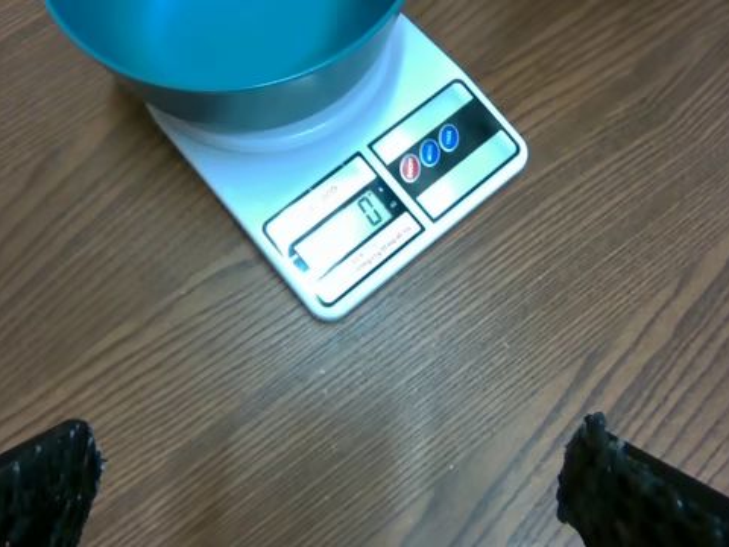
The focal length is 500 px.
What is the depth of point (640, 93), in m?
0.298
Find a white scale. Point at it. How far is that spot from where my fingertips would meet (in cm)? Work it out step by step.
Where the fingertips would meet: pixel (334, 449), depth ≈ 9.5 cm
White scale: pixel (345, 187), depth ≈ 26.2 cm
Ahead = object depth − fingertip depth = 26.2 − 9.5 = 16.7 cm
Right of the fingertips ≈ 0.4 cm
Down from the fingertips ≈ -8.0 cm
Straight-line distance = √(ahead² + right² + down²) = √(16.7² + 0.4² + (-8.0)²) = 18.5 cm
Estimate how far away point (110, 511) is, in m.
0.241
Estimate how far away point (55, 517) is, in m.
0.083
